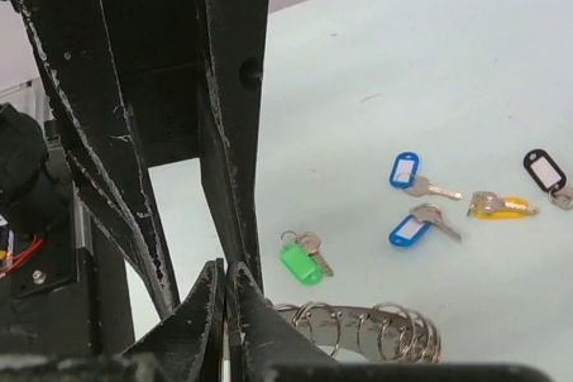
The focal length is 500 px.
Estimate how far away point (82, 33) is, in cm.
13.4
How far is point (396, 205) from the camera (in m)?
0.47
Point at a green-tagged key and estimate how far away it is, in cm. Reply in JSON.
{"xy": [299, 262], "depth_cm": 44.8}
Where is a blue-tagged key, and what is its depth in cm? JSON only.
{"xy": [404, 173], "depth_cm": 48.2}
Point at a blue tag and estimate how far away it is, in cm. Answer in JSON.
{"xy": [406, 235], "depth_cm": 43.5}
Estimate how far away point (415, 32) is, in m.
0.62
